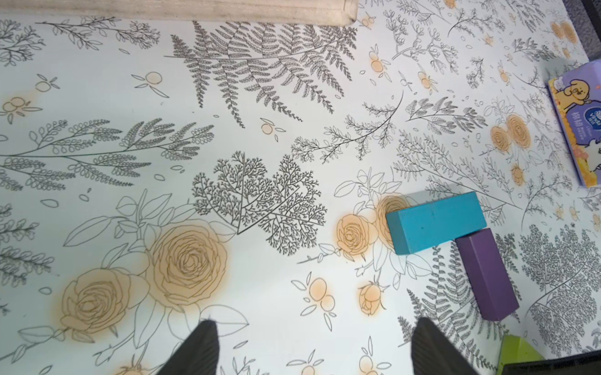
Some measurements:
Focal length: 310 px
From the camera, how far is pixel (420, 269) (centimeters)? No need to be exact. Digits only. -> 23
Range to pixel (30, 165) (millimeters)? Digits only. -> 150
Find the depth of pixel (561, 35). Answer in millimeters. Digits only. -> 449
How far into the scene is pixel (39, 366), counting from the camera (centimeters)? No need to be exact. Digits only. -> 14
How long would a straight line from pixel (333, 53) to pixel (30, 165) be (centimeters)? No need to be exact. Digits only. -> 21
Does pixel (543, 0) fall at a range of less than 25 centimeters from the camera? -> No.
